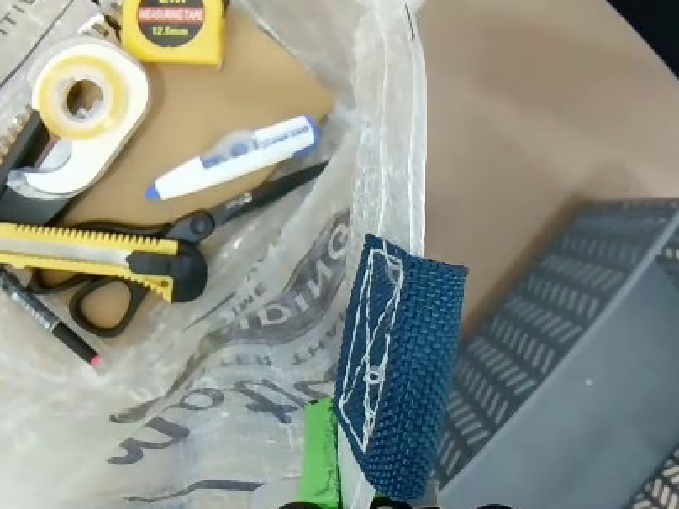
Which one is farther, camera-wise: the yellow utility knife near [79, 247] or the navy strap near [400, 365]?
A. the yellow utility knife
B. the navy strap
-> A
the tape measure near [175, 15] further from lens than point [669, 348]
A. No
B. Yes
-> A
Depth of the tape roll near [86, 98] from the viewer?
A. 7.2 inches
B. 22.8 inches
C. 12.8 inches
D. 4.1 inches
-> C
Answer this for the image: point [234, 152] closer to the camera than point [338, 432]?
A. Yes
B. No
-> B
Between the navy strap near [400, 365] and the tape measure near [175, 15], how far is it?
A. 11.2 inches
B. 19.5 inches
-> A
Distance between the yellow utility knife near [79, 247] and point [63, 353] please
A. 1.0 inches
B. 3.0 inches
C. 1.4 inches
D. 2.1 inches
-> B
Give me the depth of point [100, 103].
A. 12.7 inches
B. 6.4 inches
-> A
